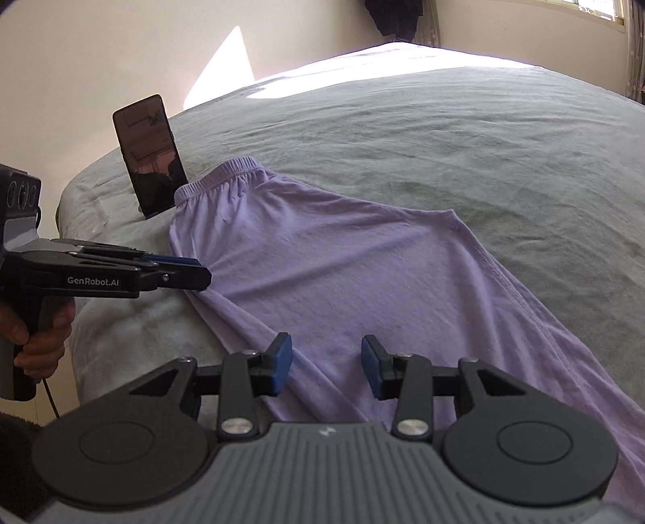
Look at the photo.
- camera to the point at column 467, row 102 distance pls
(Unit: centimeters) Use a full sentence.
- In camera coordinates, the point at column 467, row 102 has a depth of 46.3 cm.
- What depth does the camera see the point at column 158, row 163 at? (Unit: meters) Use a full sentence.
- Seen from the camera, the point at column 158, row 163 lies at a depth of 0.348 m.
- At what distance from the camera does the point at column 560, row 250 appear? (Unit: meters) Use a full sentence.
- The range from the camera to the point at column 560, row 250 is 0.189 m.
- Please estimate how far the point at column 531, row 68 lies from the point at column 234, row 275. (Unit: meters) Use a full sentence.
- The straight-line distance between the point at column 531, row 68 and the point at column 234, row 275 is 1.382 m.
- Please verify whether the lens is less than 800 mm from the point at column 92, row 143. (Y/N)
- N
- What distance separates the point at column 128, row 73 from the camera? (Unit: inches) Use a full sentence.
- The range from the camera to the point at column 128, row 73 is 39.0 in.
